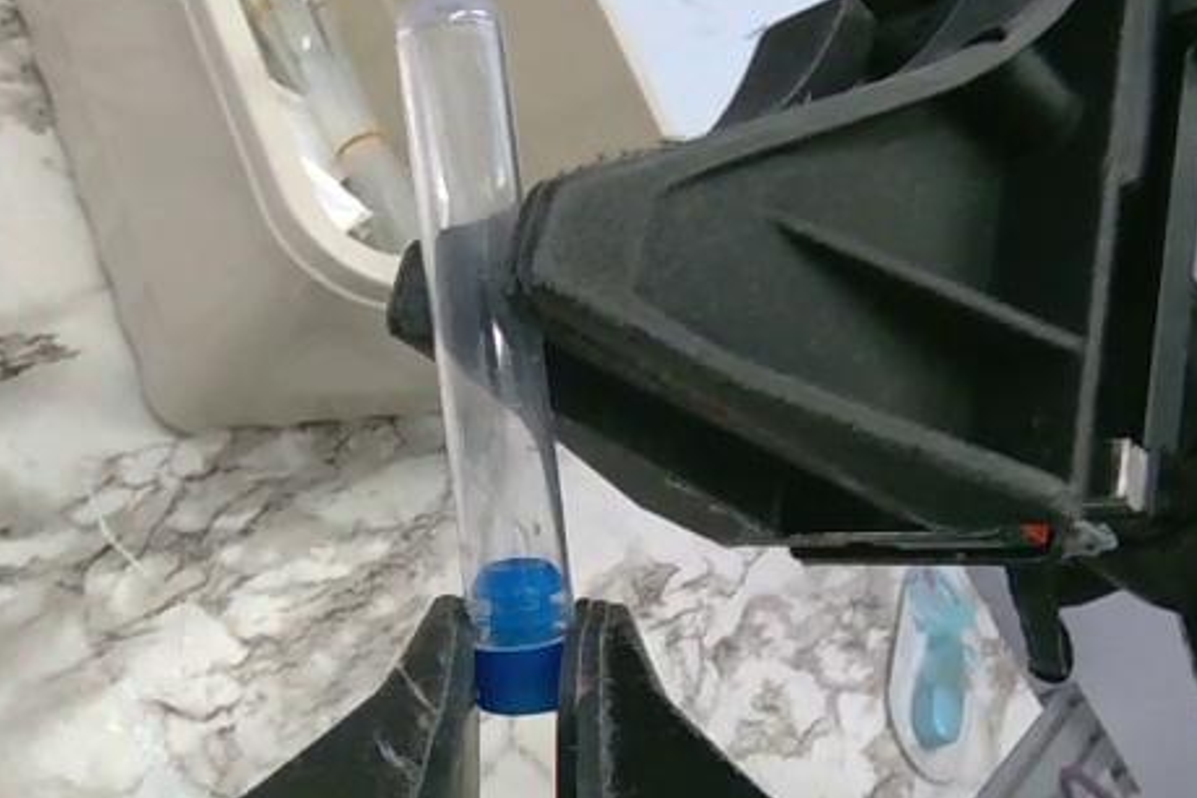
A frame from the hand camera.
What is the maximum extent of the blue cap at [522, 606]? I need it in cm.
1.7
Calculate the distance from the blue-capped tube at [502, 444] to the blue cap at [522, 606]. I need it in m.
0.019
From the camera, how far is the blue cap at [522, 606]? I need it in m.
0.129
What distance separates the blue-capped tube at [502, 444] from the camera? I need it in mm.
127
